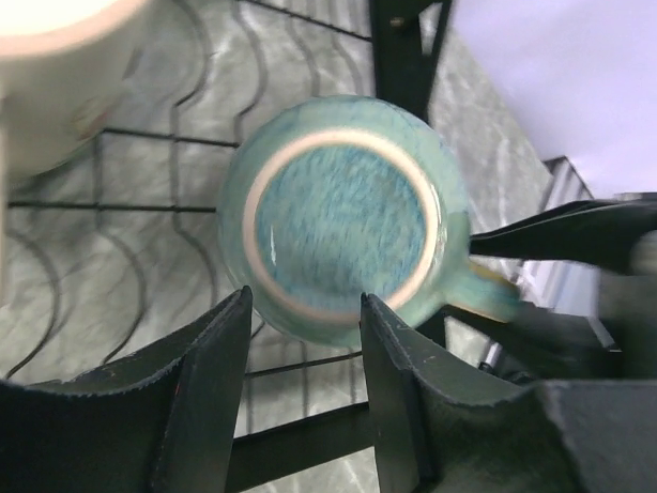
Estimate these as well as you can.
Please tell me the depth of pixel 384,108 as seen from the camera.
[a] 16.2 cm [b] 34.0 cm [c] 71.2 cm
a
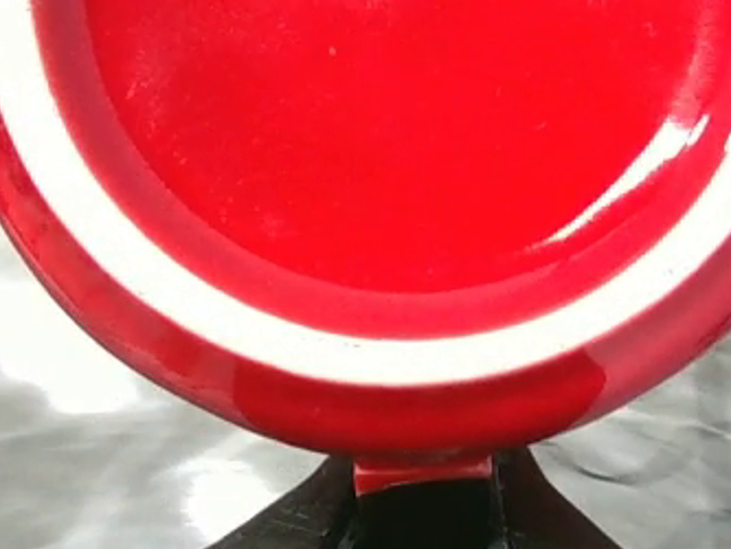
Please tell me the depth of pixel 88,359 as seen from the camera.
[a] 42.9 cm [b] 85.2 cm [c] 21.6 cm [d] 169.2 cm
a
